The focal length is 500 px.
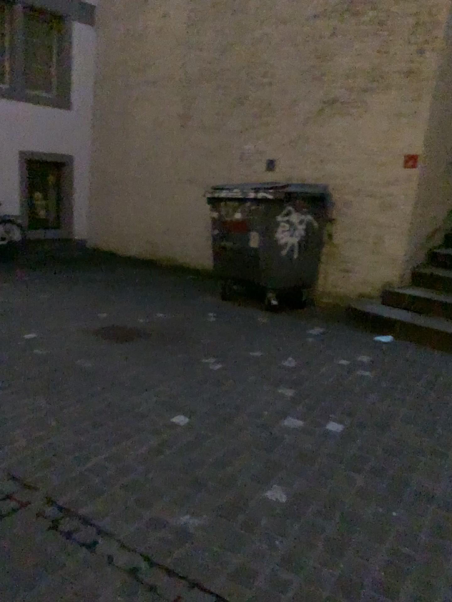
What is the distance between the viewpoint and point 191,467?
245 centimetres

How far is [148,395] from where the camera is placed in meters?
3.23

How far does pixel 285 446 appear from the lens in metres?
2.64

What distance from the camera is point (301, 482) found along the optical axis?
2.35 m

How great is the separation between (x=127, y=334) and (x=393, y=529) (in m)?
2.84

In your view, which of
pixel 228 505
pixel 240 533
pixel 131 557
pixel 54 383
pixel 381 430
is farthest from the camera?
pixel 54 383

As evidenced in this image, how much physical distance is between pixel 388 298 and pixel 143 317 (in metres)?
2.33

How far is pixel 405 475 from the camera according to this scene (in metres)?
2.41

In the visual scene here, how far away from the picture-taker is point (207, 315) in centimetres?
498

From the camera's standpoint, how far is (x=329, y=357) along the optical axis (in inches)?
153

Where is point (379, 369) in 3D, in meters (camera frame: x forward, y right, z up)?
(3.67, 1.12, -0.55)

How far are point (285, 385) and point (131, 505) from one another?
1.49 metres

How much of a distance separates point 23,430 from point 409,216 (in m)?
3.77

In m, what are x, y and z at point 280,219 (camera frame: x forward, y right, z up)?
(4.91, 0.54, 0.74)

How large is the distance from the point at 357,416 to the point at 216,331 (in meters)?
1.79

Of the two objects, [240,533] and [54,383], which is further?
[54,383]

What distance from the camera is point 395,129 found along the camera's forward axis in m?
4.78

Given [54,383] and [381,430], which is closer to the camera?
[381,430]

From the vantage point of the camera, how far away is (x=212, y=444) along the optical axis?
267cm

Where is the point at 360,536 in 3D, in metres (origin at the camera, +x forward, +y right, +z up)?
(2.00, 0.54, -0.96)

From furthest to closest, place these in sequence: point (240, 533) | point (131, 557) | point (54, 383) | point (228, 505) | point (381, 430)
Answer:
1. point (54, 383)
2. point (381, 430)
3. point (228, 505)
4. point (240, 533)
5. point (131, 557)

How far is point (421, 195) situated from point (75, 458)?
3.93 metres

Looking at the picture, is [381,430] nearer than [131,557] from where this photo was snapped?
No
